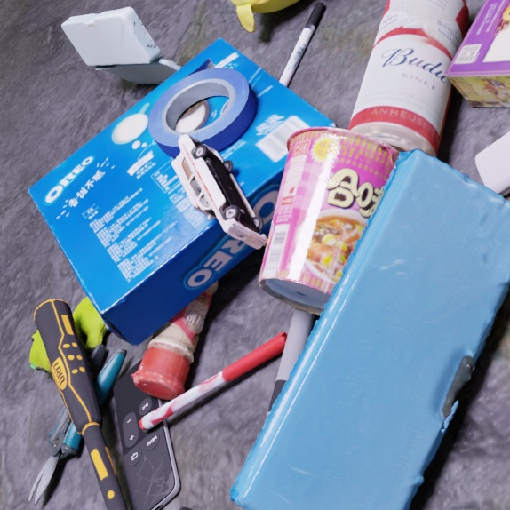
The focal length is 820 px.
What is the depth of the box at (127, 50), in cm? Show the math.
Edge pixels: (62, 23), (179, 67)
Physical size ~ 15.3 cm
Apparent size = sqrt((179 - 62)**2 + (67 - 23)**2) = 125 px
Depth = focal length * physical size / apparent size = 820 * 15.3 / 125 = 100.4 cm
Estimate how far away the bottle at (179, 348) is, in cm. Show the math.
Edge pixels: (212, 285), (176, 396)
Physical size ~ 9.6 cm
Apparent size = sqrt((212 - 176)**2 + (396 - 285)**2) = 117 px
Depth = focal length * physical size / apparent size = 820 * 9.6 / 117 = 67.3 cm
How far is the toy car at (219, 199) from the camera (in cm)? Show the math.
Edge pixels: (186, 134), (247, 245)
Physical size ~ 9.5 cm
Apparent size = sqrt((247 - 186)**2 + (245 - 134)**2) = 127 px
Depth = focal length * physical size / apparent size = 820 * 9.5 / 127 = 61.3 cm
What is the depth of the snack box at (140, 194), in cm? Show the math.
Edge pixels: (85, 294), (311, 105)
Physical size ~ 25.6 cm
Apparent size = sqrt((311 - 85)**2 + (294 - 105)**2) = 295 px
Depth = focal length * physical size / apparent size = 820 * 25.6 / 295 = 71.2 cm
